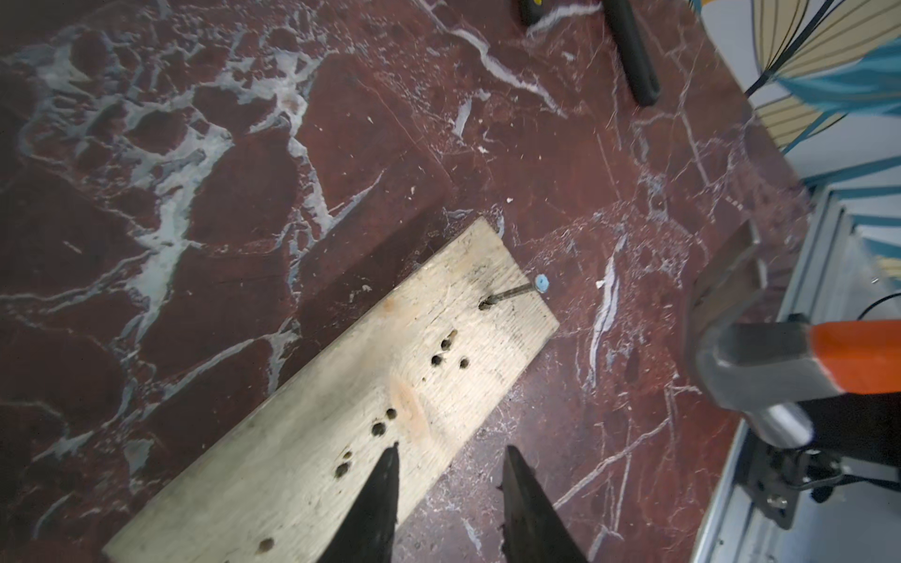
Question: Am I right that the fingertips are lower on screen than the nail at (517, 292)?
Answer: yes

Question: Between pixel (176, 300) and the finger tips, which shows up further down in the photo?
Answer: the finger tips

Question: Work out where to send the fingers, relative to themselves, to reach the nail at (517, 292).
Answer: 39 millimetres to the right, 1 millimetre up and 96 millimetres forward

